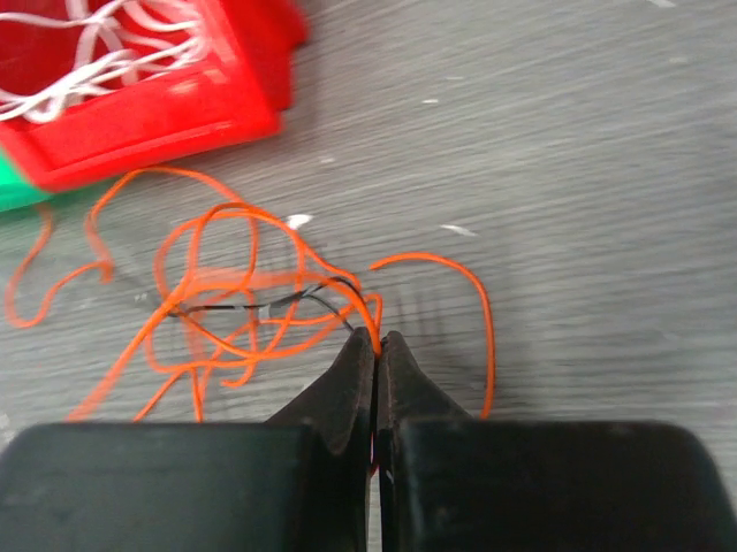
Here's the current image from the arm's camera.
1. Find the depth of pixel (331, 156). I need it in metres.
Depth: 0.19 m.
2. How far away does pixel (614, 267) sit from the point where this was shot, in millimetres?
About 145 mm from the camera.
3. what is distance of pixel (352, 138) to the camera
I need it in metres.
Its depth is about 0.19 m.
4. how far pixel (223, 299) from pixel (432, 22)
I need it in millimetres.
I'd say 134 mm.
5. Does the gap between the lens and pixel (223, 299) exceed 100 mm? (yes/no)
yes
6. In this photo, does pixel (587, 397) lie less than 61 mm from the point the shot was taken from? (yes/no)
no
